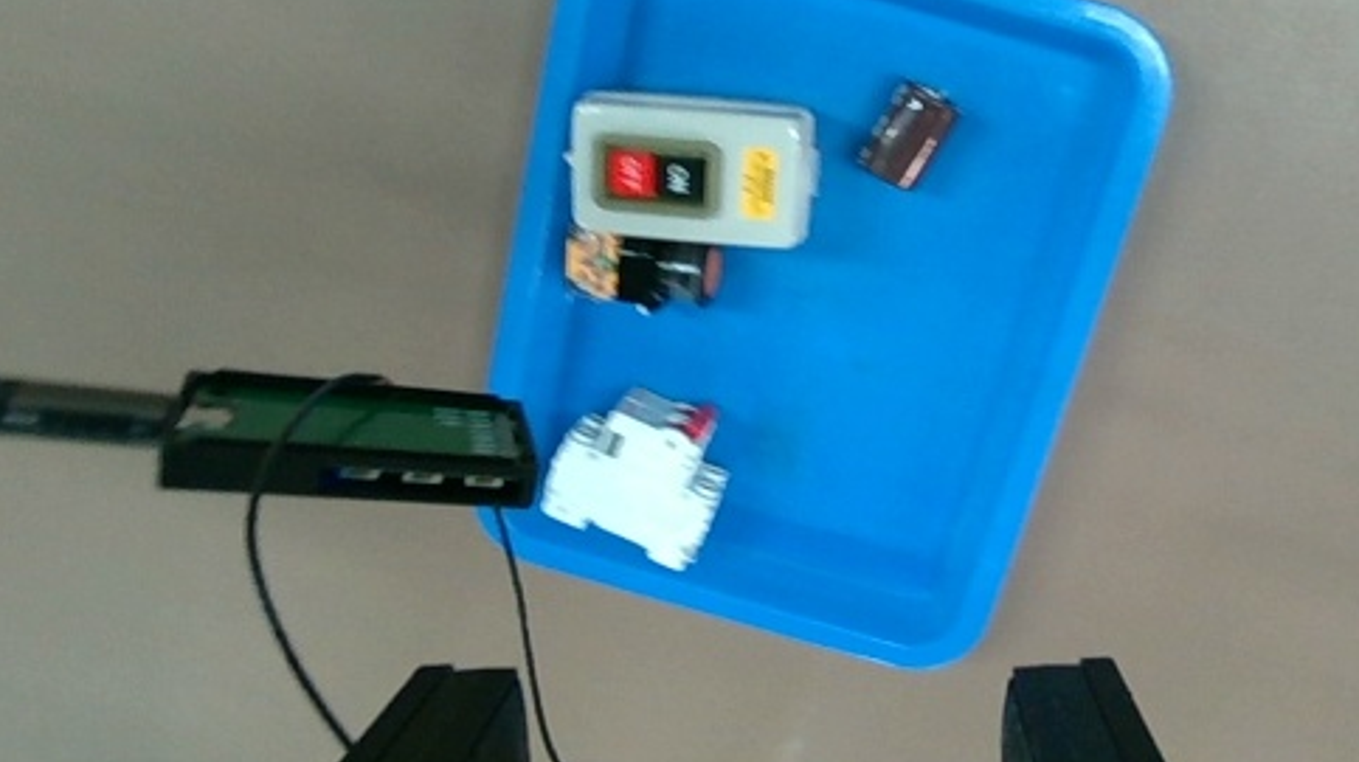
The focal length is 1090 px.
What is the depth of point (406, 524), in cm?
58.5
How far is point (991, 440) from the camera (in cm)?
53.2
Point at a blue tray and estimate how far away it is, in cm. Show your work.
Position in the image: (887, 366)
Edge pixels: (520, 201), (1078, 357)
Span in pixels = √((1078 − 520)² + (357 − 201)²) = 579 px
Real span ≈ 26.3 cm
Distance = focal length × real span / span in pixels = 1090 × 26.3 / 579 = 49.5 cm
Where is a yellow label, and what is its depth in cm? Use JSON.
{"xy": [755, 164], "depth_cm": 45.7}
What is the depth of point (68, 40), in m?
0.523
